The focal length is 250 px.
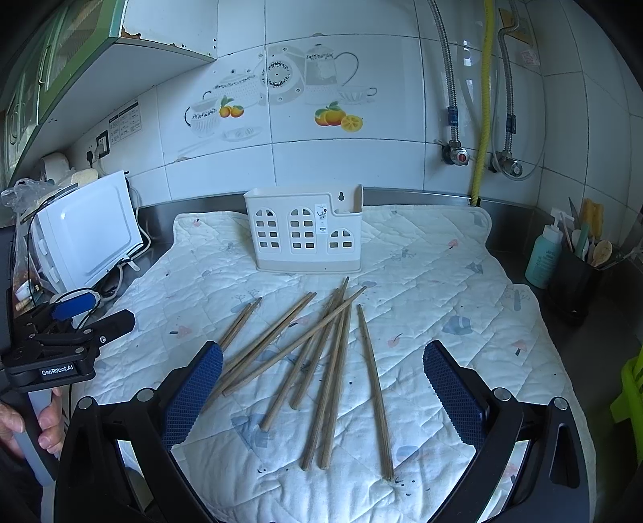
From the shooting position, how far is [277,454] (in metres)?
0.176

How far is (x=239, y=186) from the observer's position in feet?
1.813

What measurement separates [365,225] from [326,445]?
0.433m

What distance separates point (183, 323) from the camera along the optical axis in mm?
330

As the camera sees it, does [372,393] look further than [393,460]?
Yes

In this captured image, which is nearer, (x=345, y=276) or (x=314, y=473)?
(x=314, y=473)

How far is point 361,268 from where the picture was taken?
440 millimetres

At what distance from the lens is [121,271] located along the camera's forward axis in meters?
0.443

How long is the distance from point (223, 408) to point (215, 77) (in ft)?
2.119

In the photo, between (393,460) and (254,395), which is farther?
(254,395)

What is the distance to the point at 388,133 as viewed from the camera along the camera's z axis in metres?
0.439

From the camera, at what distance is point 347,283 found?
0.394 metres

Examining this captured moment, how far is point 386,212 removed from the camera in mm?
495

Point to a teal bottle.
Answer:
[545,258]

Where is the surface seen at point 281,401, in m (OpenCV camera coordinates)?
(-0.039, 0.129, 0.225)

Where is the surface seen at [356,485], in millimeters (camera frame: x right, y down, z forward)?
(29, 174, 146)

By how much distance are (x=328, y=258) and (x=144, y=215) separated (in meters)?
0.623

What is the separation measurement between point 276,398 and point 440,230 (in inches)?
18.07
